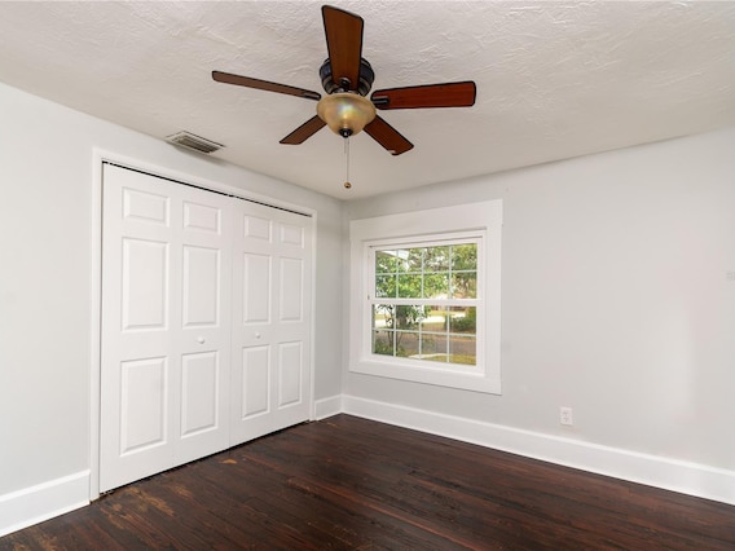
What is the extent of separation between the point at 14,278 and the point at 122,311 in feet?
1.85

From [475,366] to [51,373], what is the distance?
2.96m

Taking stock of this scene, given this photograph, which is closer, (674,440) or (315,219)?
(674,440)

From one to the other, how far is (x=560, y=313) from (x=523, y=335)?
0.32m

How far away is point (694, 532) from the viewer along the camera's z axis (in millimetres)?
2115

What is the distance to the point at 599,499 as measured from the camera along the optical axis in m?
2.43

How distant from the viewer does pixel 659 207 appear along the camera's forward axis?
2.69 meters

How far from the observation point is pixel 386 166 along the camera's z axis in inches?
123

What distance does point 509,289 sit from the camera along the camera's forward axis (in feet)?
10.7

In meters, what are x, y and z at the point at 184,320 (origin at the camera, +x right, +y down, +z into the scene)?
(-1.28, 0.31, 2.81)

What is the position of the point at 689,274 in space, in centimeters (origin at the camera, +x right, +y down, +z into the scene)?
(200, 0, 257)

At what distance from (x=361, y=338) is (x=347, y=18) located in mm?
3234

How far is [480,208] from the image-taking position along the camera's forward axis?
133 inches

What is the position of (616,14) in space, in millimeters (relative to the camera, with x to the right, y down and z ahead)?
(899, -942, 1487)

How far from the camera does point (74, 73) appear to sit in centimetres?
189

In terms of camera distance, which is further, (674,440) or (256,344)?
(256,344)

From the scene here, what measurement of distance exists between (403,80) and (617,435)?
2.65m

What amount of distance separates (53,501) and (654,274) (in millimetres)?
3805

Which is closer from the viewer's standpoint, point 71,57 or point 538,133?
point 71,57

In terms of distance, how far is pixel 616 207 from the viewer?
283cm

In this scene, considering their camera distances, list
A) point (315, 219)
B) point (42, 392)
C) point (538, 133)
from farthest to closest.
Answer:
1. point (315, 219)
2. point (538, 133)
3. point (42, 392)

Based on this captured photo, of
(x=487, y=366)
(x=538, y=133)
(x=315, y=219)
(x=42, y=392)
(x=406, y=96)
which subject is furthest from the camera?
(x=315, y=219)

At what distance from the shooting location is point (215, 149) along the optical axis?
2.84 m
